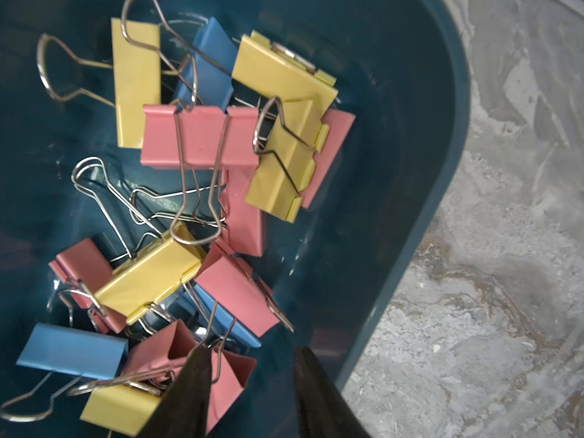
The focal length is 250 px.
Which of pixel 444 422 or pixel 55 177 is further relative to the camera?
pixel 444 422

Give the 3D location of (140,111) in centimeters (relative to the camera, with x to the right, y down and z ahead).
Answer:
(-6.9, -4.5, 10.5)

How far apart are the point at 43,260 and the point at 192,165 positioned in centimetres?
10.7

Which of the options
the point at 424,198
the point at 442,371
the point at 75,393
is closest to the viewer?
the point at 424,198

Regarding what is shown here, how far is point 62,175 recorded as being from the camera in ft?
0.37

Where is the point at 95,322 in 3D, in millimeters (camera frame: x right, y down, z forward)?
(-112, 55, 128)

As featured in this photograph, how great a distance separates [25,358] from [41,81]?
132 mm

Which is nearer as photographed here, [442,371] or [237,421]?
[237,421]

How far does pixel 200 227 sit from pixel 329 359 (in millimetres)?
92

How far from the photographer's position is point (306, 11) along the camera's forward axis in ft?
0.38

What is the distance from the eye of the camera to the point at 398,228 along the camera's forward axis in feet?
0.35

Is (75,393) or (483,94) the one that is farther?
(483,94)

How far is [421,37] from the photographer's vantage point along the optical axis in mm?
98

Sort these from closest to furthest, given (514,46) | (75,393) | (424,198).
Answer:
1. (424,198)
2. (75,393)
3. (514,46)

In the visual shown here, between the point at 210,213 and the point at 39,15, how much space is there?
101 mm

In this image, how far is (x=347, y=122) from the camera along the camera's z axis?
0.13 meters

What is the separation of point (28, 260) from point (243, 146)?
0.417ft

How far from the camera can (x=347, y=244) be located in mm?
131

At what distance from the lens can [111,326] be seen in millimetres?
126

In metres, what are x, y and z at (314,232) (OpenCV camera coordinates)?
(0.012, 0.008, 0.156)

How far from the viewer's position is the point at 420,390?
0.650 feet

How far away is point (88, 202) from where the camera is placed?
129 mm
